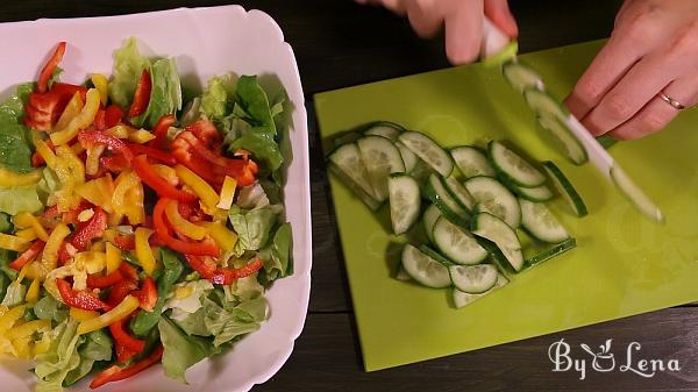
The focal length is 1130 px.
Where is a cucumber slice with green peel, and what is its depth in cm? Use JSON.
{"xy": [379, 162], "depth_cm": 88.7}
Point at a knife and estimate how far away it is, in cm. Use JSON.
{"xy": [583, 136], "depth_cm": 81.8}
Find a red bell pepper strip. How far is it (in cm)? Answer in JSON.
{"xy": [127, 371], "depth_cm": 79.0}
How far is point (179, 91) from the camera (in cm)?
82.6
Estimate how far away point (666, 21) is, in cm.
80.5
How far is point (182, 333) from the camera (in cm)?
79.9
